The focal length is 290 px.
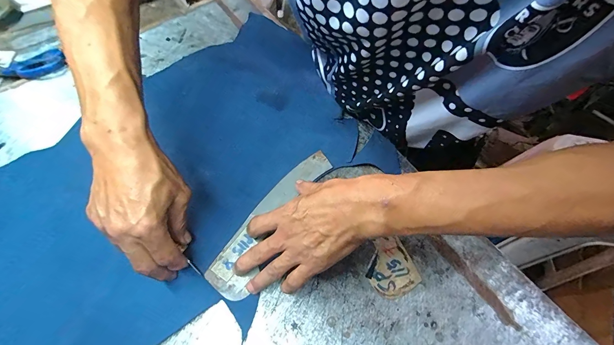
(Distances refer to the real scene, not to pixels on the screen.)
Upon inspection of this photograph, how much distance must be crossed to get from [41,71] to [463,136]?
1.956 ft

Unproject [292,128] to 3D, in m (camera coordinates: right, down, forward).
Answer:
(-0.022, -0.065, 0.422)

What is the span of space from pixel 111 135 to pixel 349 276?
281 millimetres

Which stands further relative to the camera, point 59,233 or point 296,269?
point 59,233

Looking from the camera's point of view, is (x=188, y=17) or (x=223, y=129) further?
(x=188, y=17)

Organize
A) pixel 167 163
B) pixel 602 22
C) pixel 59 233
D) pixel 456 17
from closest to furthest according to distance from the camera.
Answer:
pixel 602 22, pixel 456 17, pixel 167 163, pixel 59 233

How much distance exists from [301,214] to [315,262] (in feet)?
0.16

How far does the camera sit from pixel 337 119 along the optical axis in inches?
16.62

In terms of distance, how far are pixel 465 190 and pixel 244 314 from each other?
0.25m

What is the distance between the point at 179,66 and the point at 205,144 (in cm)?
14.8

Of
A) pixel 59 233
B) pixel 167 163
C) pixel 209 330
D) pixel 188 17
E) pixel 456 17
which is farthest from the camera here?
pixel 188 17

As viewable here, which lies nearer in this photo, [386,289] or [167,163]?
[167,163]

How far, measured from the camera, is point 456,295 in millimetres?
329

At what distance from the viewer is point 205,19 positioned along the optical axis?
0.50 m

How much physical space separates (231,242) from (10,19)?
1.946 ft

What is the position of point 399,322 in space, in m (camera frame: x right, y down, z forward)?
(0.101, 0.163, 0.315)

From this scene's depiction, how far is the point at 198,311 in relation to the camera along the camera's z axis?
311mm

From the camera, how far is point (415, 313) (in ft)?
1.04

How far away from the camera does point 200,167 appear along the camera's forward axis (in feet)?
1.29

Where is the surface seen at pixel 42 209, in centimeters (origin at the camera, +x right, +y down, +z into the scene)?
(-31.9, 4.5, 34.9)

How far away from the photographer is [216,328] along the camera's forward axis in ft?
1.00

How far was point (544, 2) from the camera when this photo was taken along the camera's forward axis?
0.17m

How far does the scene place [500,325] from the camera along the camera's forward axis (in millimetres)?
316
